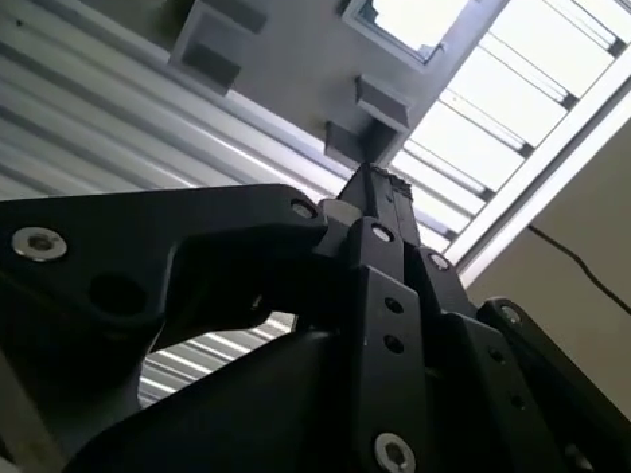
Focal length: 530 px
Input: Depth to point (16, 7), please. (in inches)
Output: 12.0 in
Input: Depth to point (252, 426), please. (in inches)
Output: 2.7 in
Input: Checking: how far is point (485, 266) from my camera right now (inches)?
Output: 15.2 in
